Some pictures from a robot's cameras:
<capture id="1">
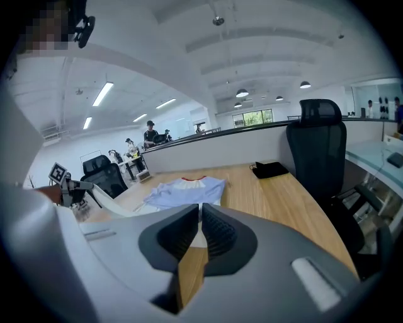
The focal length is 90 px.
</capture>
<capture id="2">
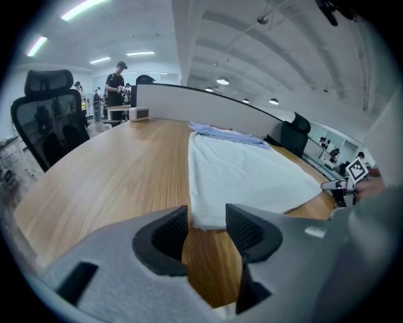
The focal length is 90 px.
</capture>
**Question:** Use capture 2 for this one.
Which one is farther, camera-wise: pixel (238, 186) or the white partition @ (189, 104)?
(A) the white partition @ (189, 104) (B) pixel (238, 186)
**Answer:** A

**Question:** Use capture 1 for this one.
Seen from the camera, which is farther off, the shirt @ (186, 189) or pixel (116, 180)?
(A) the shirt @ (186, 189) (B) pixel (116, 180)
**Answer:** B

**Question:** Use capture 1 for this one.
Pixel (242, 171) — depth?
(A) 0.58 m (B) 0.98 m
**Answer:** A

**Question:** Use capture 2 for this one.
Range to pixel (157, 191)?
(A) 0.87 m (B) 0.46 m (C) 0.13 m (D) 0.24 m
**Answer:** C

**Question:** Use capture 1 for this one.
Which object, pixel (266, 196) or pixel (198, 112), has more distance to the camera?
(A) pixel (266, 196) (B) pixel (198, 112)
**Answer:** B

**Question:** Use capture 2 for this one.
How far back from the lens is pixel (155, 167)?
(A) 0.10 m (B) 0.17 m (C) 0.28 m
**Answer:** B

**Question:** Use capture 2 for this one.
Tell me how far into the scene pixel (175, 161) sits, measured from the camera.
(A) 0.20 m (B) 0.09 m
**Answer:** A

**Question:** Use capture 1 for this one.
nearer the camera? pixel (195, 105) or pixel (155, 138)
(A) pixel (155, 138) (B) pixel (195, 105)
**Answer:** A

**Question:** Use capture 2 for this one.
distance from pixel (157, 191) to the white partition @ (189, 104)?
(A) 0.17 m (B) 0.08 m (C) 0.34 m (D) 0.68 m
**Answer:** D

